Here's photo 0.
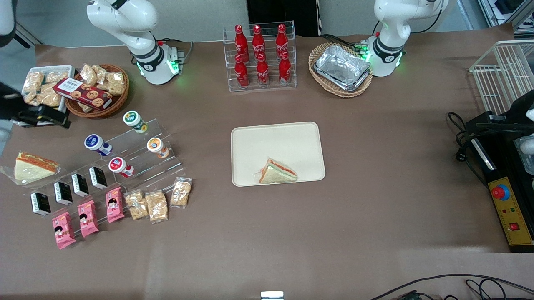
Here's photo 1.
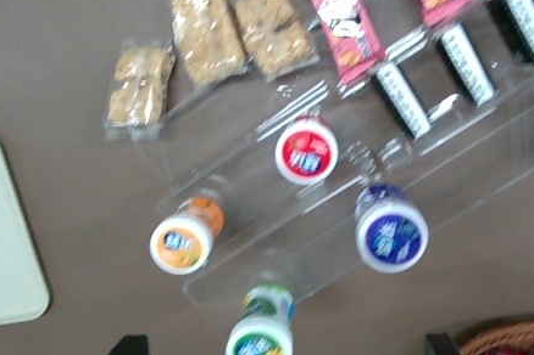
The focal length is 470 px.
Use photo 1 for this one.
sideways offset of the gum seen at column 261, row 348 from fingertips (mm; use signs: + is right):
-42
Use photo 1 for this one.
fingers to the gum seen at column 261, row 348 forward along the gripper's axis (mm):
225
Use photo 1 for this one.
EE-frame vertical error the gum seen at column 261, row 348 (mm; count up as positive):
-120
